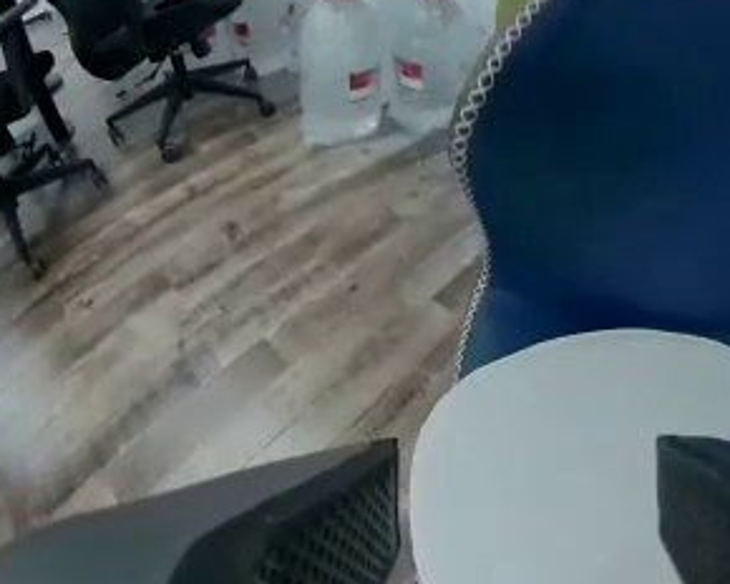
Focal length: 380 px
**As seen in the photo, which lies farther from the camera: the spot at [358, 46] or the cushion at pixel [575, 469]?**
the spot at [358, 46]

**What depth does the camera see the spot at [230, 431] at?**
83.3 cm

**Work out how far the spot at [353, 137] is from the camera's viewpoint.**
135.9 cm

